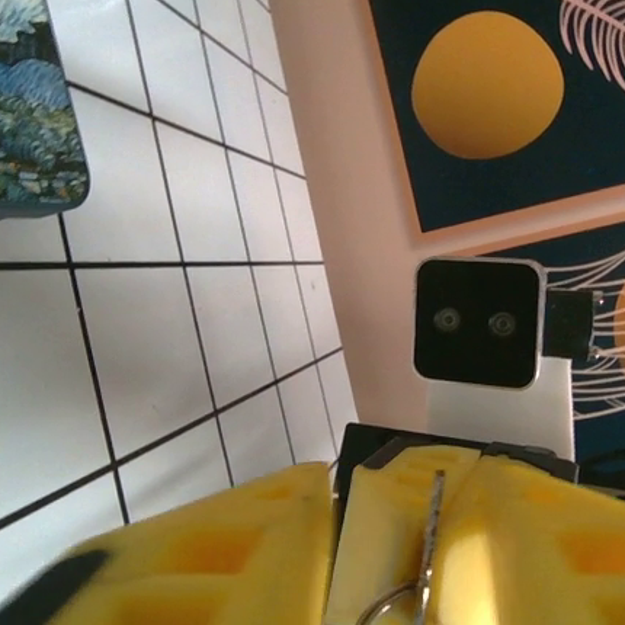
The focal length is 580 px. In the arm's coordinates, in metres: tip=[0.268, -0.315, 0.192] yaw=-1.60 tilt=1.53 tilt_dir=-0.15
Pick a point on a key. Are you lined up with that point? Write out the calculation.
Key: pixel (432, 526)
Spot straight below the gripper: left of the image
Offset right in the image: about 0.013 m
Offset up in the image: about 0.001 m
Image right, in the arm's axes = (cos(yaw), sin(yaw)) = (cos(-1.60), sin(-1.60)) = (-0.029, -1.000)
Image up, in the arm's axes = (-sin(yaw), cos(yaw)) = (1.000, -0.029)
Move = offset right * image right + offset up * image up = 0.013 * (-0.029, -1.000) + 0.001 * (1.000, -0.029) = (0.001, -0.013) m
Target = tip + move = (0.268, -0.315) + (0.001, -0.013) = (0.269, -0.328) m
Distance to move = sqrt(0.001^2 + (-0.013)^2) = 0.013 m
Lined up (within 0.02 m)? 0.013 < 0.02, so yes
